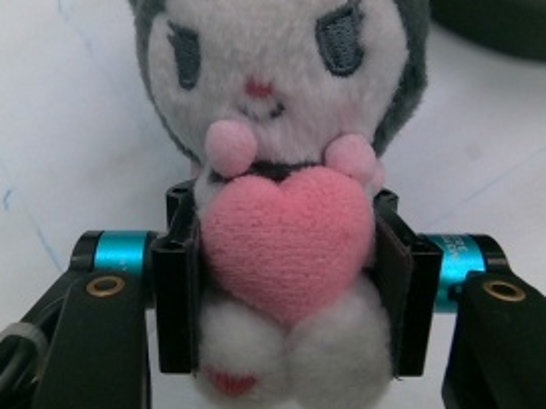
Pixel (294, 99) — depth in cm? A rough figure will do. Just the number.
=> 6
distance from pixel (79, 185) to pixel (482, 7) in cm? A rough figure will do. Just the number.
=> 15
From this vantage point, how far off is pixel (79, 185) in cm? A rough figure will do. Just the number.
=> 16
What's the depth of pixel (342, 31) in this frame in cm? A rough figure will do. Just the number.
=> 6
